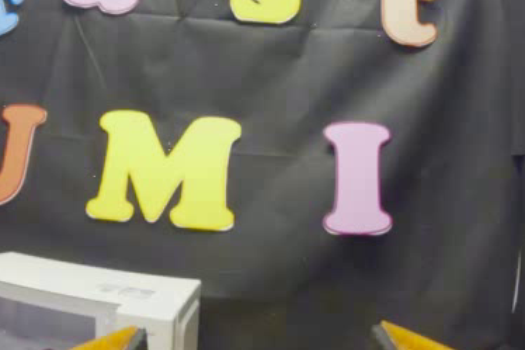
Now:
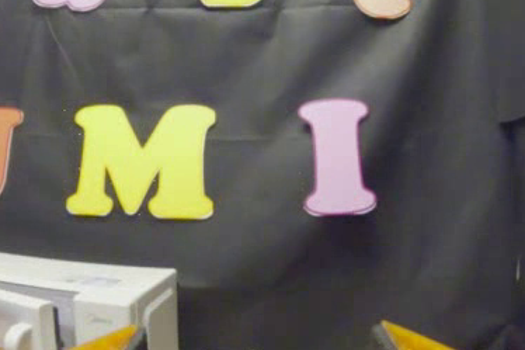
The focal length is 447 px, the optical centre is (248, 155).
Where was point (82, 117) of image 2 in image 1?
[106, 121]
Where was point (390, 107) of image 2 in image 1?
[411, 133]
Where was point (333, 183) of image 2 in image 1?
[352, 204]
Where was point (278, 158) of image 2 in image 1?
[300, 175]
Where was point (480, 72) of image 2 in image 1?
[498, 104]
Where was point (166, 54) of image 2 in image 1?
[195, 64]
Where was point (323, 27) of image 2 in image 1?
[351, 50]
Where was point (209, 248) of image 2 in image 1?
[228, 259]
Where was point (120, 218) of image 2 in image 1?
[140, 225]
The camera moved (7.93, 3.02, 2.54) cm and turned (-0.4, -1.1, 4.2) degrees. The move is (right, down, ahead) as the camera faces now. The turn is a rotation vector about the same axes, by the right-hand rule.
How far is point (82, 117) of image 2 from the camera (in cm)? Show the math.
Match in image 1: (106, 121)
Lens distortion: too large to triangulate
Depth by eye ≈ 108.8 cm
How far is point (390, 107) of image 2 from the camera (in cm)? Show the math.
Match in image 1: (411, 133)
Lens distortion: too large to triangulate
Depth by eye ≈ 102.5 cm
